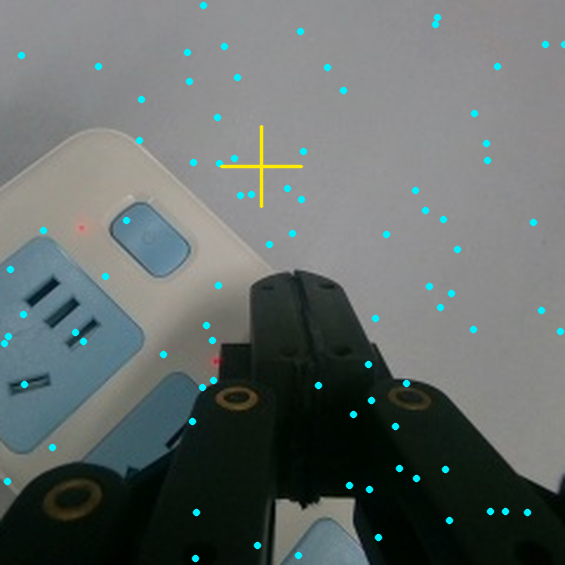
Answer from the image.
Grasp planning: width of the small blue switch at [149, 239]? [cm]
about 1.1 centimetres
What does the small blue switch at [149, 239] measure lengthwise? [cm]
about 1.8 centimetres
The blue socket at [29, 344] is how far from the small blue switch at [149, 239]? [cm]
about 3.4 centimetres
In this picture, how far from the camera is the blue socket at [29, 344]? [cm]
about 10.4 centimetres
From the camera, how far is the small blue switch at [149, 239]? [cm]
about 11.6 centimetres
